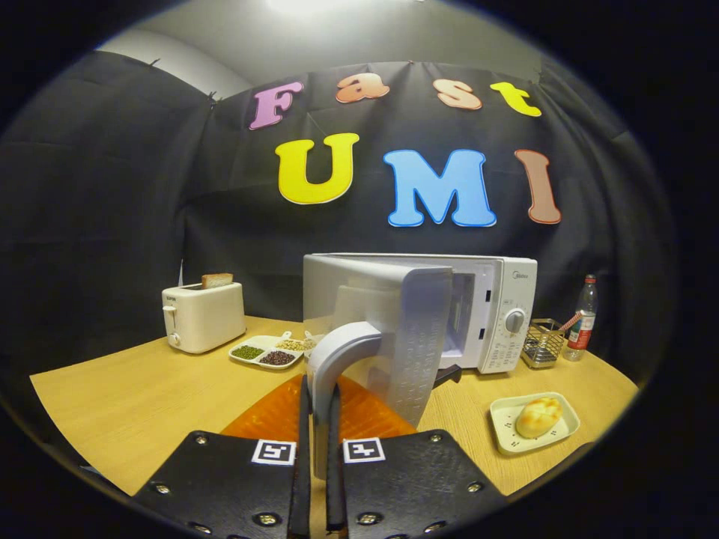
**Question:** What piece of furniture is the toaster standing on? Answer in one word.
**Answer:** Table

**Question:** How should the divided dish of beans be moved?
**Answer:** Keep it level to avoid spilling.

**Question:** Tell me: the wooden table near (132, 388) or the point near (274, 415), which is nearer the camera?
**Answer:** The point near (274, 415)

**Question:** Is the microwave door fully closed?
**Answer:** No, it's open.

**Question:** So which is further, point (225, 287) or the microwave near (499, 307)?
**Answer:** Point (225, 287)

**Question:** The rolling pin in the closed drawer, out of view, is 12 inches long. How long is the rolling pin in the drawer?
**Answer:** 12 inches

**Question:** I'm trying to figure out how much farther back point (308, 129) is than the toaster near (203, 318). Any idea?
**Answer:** 334 millimetres

